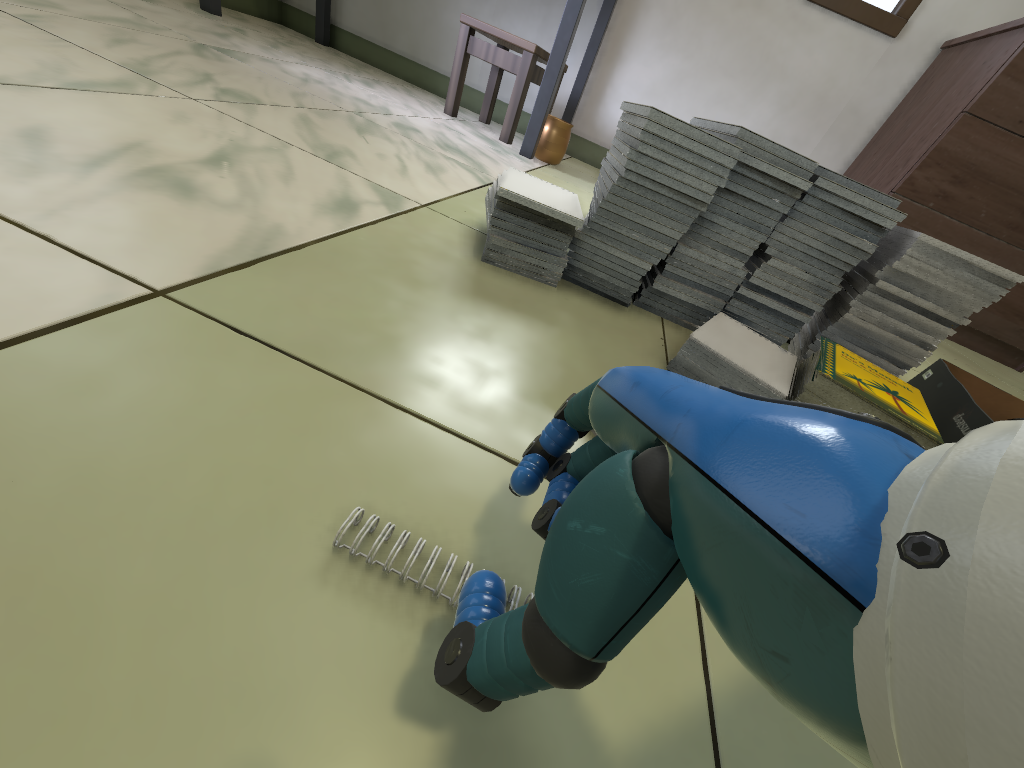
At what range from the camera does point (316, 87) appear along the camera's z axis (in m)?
1.000

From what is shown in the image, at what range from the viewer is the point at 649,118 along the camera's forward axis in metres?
0.381

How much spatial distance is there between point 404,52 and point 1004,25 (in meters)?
2.169

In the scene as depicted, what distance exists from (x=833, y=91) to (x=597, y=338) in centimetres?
194.4

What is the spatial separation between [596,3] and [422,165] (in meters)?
1.478

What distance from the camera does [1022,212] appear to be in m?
1.234

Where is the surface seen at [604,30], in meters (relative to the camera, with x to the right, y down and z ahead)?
(0.373, -1.426, 1.541)

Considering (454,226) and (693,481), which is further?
(454,226)

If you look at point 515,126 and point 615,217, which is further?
point 515,126

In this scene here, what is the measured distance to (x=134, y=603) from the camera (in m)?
0.141

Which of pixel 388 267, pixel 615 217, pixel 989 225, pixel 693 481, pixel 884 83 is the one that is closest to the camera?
pixel 693 481

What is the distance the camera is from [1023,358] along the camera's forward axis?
4.811ft

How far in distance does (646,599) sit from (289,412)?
21.9 cm

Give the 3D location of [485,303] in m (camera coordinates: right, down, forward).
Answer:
(-0.029, -0.087, 0.413)

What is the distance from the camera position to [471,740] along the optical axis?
144 millimetres

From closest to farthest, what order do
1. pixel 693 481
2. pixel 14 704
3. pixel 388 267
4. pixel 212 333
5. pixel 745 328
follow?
pixel 693 481
pixel 14 704
pixel 212 333
pixel 388 267
pixel 745 328

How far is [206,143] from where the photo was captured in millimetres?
482

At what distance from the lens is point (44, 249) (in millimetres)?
257

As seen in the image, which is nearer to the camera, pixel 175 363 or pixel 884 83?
pixel 175 363

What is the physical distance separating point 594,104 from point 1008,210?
1.513 m

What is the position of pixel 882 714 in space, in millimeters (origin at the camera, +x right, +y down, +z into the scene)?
(40, 36, 41)

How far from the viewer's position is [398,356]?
0.298 m

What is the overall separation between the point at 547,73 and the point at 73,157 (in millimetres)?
1240
